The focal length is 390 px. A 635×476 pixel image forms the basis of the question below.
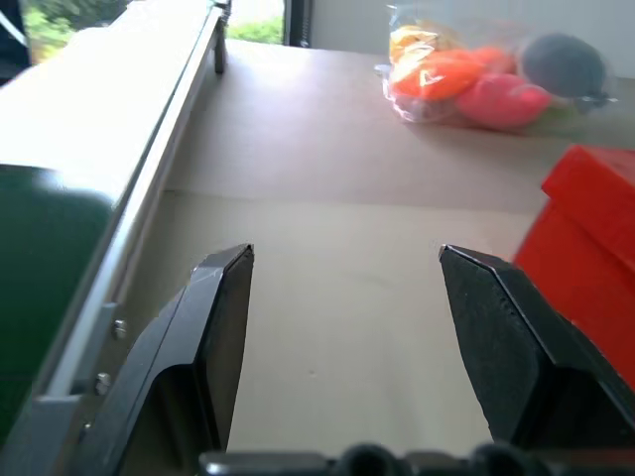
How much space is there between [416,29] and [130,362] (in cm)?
47.6

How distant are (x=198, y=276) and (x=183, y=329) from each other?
0.014 metres

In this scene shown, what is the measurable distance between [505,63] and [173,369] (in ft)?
1.464

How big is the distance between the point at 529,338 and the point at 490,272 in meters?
0.017

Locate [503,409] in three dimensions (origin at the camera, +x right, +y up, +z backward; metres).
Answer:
(0.034, -0.031, -0.071)

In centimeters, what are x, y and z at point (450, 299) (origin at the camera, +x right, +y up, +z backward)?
(3.3, -1.5, -9.8)

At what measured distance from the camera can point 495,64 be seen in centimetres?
39.5

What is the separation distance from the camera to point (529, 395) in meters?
0.064

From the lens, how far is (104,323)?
0.131m

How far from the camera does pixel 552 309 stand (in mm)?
69

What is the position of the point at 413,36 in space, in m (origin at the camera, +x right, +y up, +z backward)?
(0.106, 0.225, -0.430)

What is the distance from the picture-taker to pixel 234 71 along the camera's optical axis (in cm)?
46.2

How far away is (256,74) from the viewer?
46.3 cm

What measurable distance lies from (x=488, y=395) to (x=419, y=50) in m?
0.423

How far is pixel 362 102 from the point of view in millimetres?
436

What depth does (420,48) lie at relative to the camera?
42.0cm

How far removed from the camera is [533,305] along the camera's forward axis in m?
0.069

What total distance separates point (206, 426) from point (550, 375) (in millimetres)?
56
